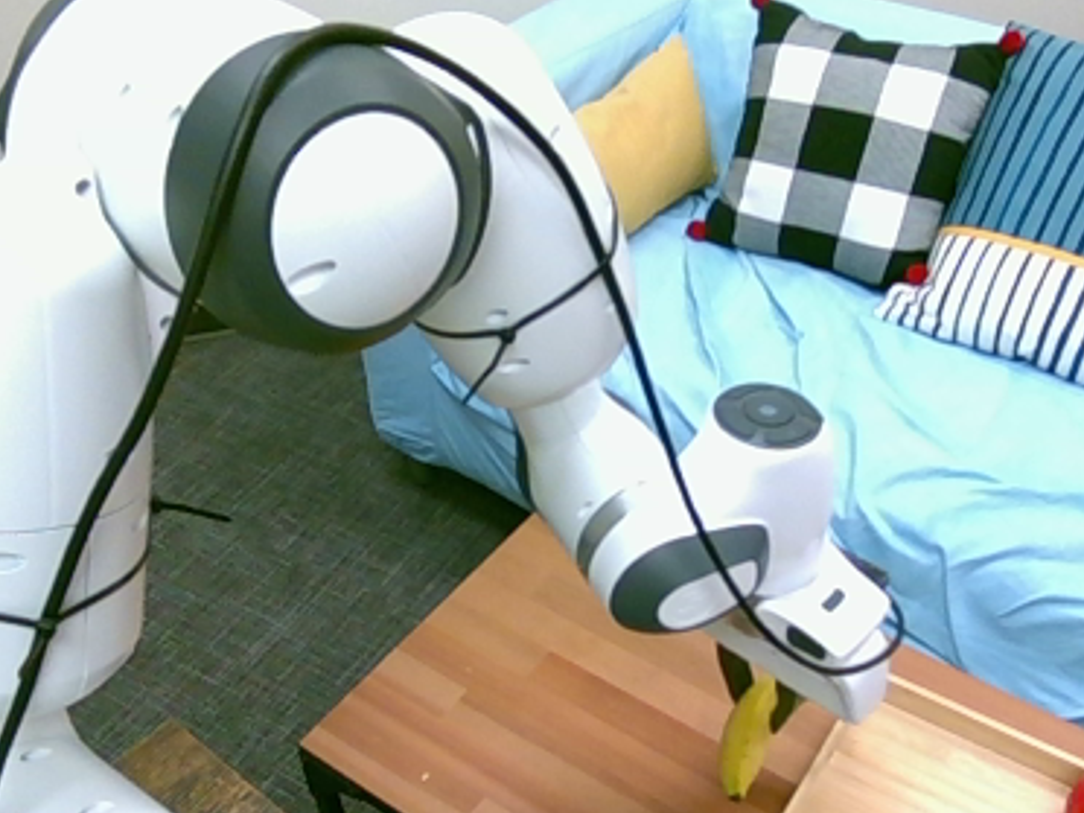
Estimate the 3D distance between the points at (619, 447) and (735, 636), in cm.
21.6
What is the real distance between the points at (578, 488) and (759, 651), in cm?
22.9
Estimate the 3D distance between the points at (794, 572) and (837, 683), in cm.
10.4
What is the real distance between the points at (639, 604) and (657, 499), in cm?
6.8
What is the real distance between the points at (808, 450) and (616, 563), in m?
0.139
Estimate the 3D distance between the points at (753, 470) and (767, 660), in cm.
22.8
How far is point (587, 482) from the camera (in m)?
0.771
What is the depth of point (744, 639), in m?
0.913
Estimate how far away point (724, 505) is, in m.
0.728
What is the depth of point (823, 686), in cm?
87.1
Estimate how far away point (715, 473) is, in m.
0.730
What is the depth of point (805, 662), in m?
0.869
